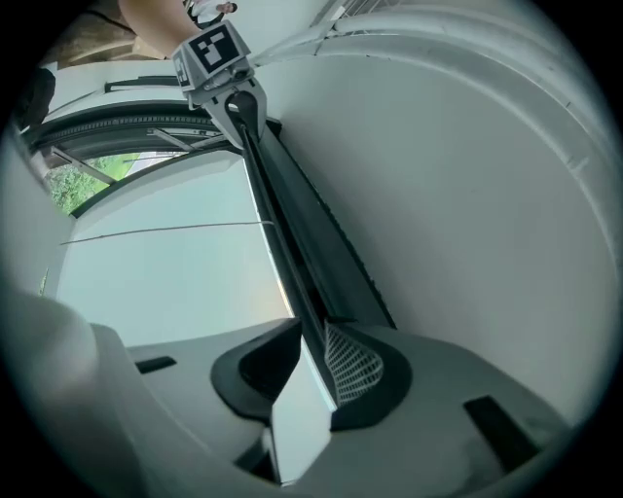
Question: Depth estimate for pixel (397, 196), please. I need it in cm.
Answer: 18.9 cm.

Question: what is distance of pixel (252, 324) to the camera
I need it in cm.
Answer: 20.8 cm.

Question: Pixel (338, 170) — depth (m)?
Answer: 0.272 m.

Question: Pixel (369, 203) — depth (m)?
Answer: 0.228 m.

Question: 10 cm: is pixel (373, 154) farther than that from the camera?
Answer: Yes.

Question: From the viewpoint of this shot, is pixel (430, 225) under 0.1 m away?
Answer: No.

